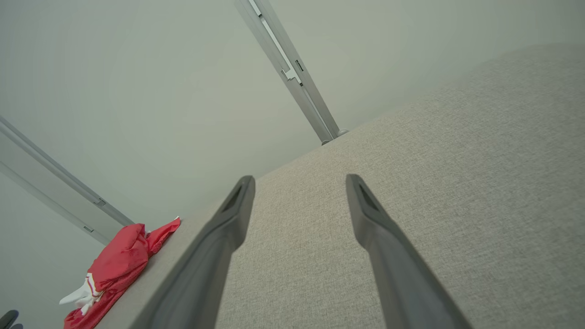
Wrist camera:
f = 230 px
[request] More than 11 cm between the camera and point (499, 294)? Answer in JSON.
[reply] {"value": true}
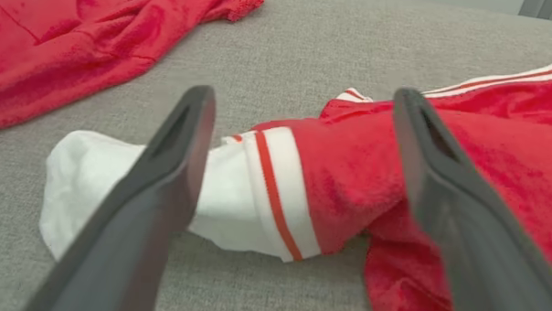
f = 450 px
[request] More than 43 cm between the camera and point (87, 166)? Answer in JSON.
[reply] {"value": false}
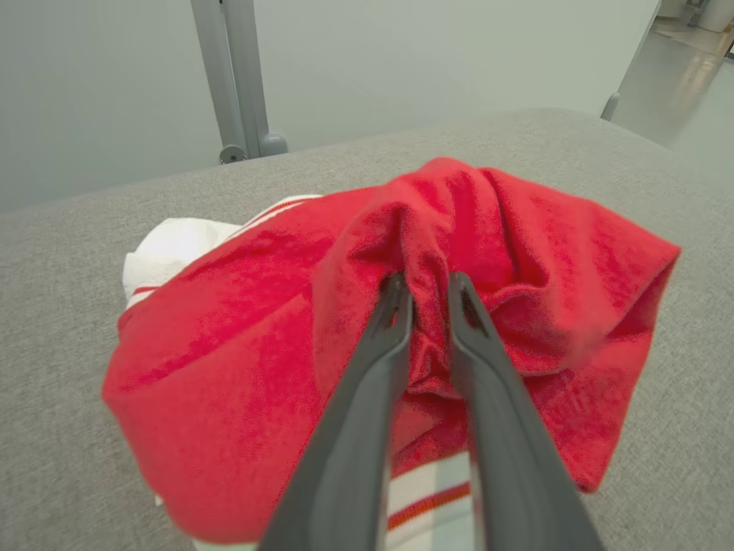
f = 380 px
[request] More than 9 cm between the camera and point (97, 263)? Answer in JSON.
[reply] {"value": true}
